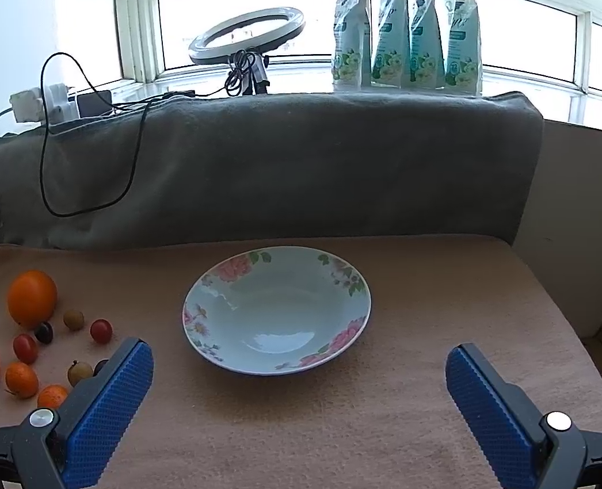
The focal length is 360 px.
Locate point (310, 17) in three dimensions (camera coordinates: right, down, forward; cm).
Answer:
(3.3, -73.8, 98.5)

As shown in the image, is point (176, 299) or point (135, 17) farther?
point (135, 17)

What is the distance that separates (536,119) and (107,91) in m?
0.61

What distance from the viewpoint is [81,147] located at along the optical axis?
1.237ft

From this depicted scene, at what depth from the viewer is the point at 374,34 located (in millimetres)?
499

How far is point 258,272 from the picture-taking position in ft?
1.31

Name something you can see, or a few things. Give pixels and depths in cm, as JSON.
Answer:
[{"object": "floral plate", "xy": [276, 309], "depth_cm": 36.3}, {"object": "worktop", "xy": [295, 455], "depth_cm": 22.6}]

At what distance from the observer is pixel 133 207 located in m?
0.41

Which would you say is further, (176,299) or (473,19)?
(473,19)

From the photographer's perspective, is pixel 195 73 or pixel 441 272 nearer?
pixel 441 272

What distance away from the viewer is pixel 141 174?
40.1 cm

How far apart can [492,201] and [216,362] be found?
1.254 feet

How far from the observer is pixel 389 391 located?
0.27m

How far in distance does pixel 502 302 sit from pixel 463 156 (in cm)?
17.7

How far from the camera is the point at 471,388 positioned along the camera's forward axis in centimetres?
8.8

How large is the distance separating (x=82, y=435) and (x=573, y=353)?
39.0cm

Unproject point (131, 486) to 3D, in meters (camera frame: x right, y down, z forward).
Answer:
(-0.125, 0.180, 0.196)

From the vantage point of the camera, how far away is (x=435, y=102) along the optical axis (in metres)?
0.36
